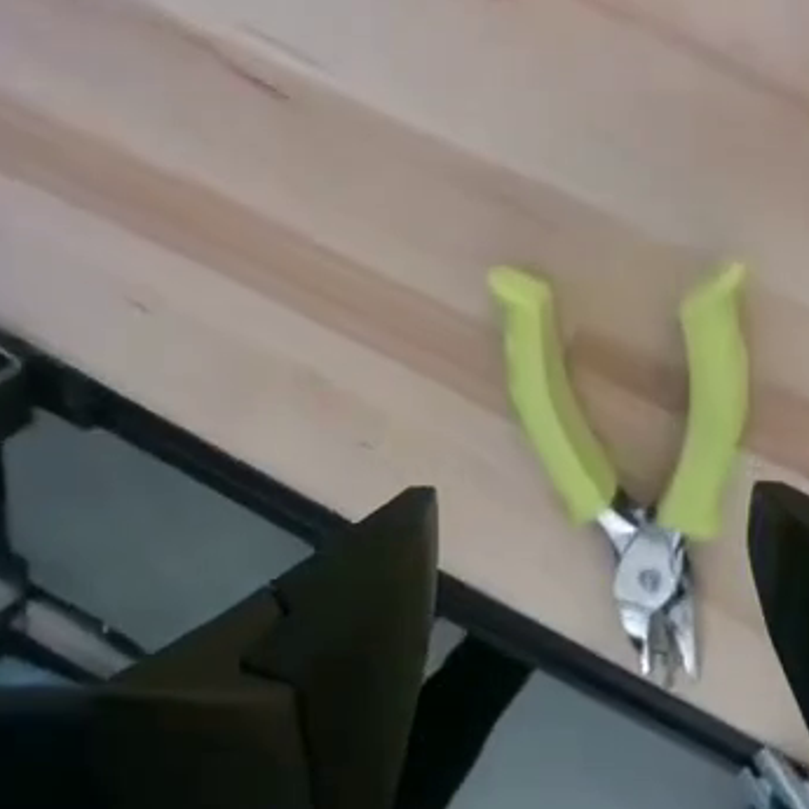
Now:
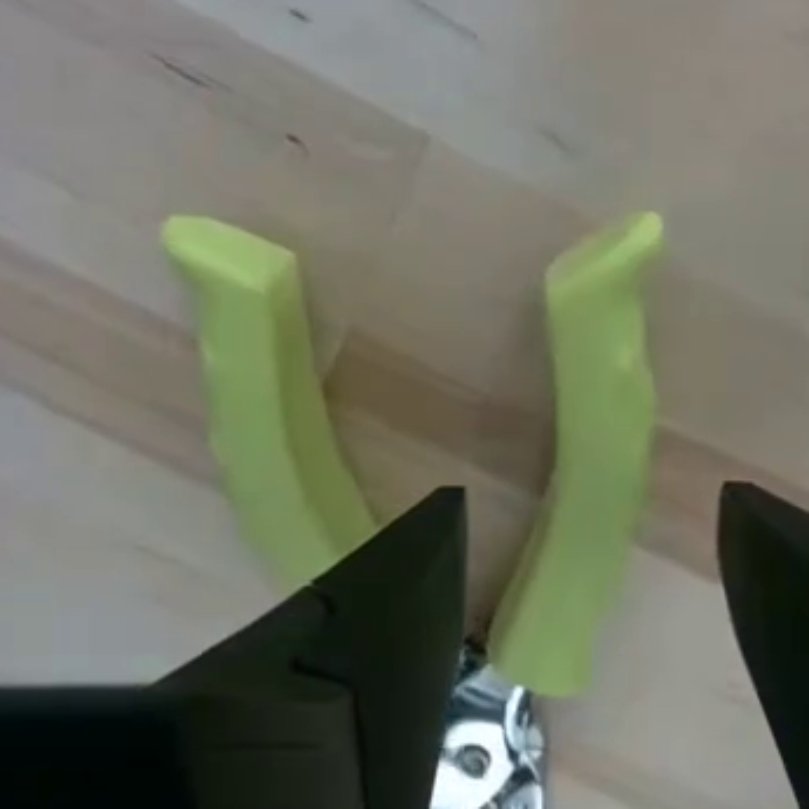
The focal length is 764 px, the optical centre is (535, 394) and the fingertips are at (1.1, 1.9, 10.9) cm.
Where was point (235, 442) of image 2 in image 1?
[523, 397]
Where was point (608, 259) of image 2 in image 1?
[713, 292]
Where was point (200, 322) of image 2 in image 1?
[504, 328]
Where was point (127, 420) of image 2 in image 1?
[456, 377]
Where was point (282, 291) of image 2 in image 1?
[547, 310]
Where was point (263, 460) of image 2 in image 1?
[538, 409]
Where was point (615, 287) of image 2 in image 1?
[718, 306]
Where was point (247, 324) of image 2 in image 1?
[529, 329]
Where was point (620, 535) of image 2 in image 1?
[729, 449]
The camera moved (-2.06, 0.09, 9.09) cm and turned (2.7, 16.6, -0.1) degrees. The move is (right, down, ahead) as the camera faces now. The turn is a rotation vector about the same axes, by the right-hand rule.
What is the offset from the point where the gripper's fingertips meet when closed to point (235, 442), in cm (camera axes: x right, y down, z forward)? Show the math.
In image 1: (523, 397)
Lens distortion: small
Corrected for the turn = (523, 397) rotated by (-2.7, -16.6, 0.1) degrees = (294, 434)
Shift in x = 294 - 235 = 59 px
Pixels from centre = 294 - 535 = -241 px
Depth = (focal length · move right - pixels from centre · move ahead) / shift = (764 · (-2.06) - (-241) · 9.09) / 59 = (-1573.84 - (-2190.69)) / 59 = 616.85 / 59 = 10.5 cm
Right of the camera = (x - centre x) · depth / focal length = (235 - 535) · 10.5 / 764 = -4.1 cm
Down from the camera = (y - centre y) · depth / focal length = (442 - 394) · 10.5 / 764 = 0.7 cm
From the fingertips = (right, down, depth) - fingertips = (-4.1, 0.7, 10.5) - (1.1, 1.9, 10.9) = (-5.2, -1.2, -0.4) cm
If I closed now, would that point be between the fingertips? no
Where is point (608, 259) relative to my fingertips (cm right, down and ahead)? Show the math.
In image 1: (713, 292)
Lens distortion: small
Corrected for the turn = (713, 292) rotated by (-2.7, -16.6, 0.1) degrees = (488, 331)
Shift in x = 488 - 608 = -120 px
Pixels from centre = 488 - 535 = -47 px
Depth = (focal length · move right - pixels from centre · move ahead) / shift = (764 · (-2.06) - (-47) · 9.09) / (-120) = (-1573.84 - (-427.23)) / (-120) = -1146.61 / (-120) = 9.6 cm
Right of the camera = (x - centre x) · depth / focal length = (608 - 535) · 9.6 / 764 = 0.9 cm
Down from the camera = (y - centre y) · depth / focal length = (259 - 394) · 9.6 / 764 = -1.7 cm
From the fingertips = (right, down, depth) - fingertips = (0.9, -1.7, 9.6) - (1.1, 1.9, 10.9) = (-0.2, -3.6, -1.3) cm
If I closed now, would that point be between the fingertips? no
